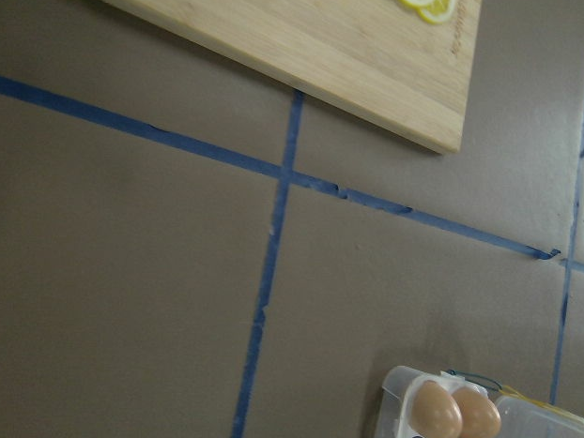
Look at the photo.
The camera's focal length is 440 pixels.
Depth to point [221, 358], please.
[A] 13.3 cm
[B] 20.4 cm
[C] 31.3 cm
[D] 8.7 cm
[C]

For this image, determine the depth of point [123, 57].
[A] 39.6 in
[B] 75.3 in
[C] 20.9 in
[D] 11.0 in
[D]

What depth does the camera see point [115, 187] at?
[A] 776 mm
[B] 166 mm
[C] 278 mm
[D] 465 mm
[C]

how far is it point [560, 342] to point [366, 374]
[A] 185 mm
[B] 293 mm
[B]

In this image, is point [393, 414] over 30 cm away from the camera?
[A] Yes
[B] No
[A]

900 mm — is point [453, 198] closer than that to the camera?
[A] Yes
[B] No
[A]

